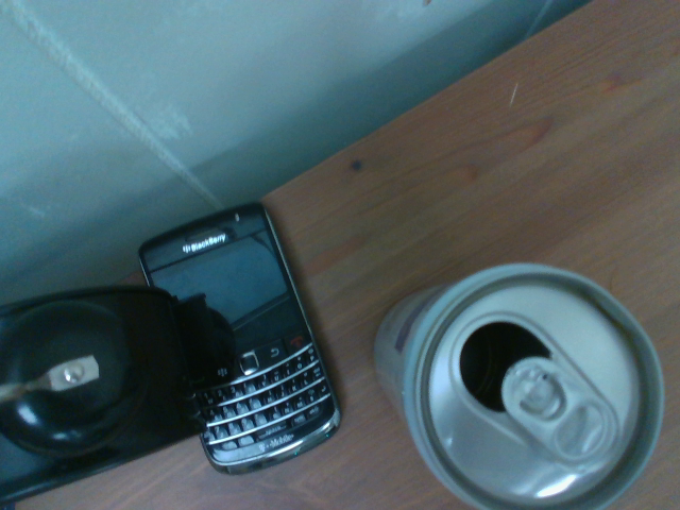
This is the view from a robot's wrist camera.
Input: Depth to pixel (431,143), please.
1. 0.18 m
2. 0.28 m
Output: 2. 0.28 m
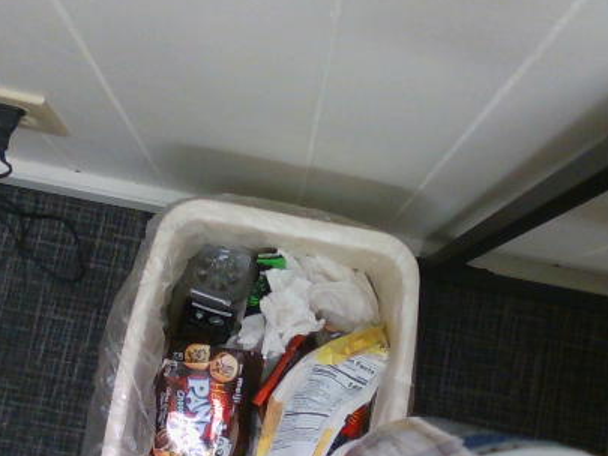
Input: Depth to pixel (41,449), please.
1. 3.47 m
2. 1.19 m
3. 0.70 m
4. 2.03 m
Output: 2. 1.19 m
